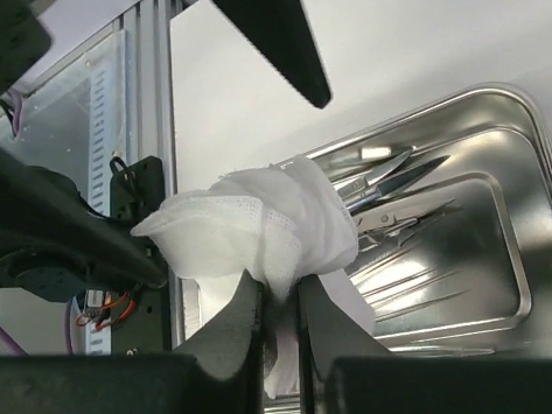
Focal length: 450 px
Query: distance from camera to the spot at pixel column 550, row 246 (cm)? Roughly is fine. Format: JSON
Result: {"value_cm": 24}
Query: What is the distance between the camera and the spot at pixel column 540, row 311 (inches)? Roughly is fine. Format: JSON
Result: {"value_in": 9}
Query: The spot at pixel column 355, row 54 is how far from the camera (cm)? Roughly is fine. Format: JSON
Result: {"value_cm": 35}
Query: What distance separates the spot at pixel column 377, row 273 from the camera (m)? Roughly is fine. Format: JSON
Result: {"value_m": 0.29}
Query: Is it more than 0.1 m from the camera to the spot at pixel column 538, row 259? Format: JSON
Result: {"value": true}
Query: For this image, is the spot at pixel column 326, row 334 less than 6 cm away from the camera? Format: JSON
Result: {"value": false}
